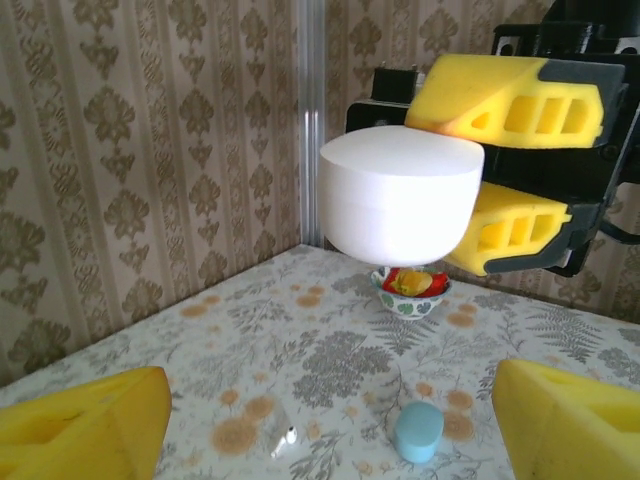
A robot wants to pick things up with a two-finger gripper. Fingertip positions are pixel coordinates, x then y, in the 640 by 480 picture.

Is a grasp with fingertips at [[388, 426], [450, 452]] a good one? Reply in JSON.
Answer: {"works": true}

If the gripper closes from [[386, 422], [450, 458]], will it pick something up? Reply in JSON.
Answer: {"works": true}

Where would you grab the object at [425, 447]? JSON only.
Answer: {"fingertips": [[387, 425], [451, 452]]}

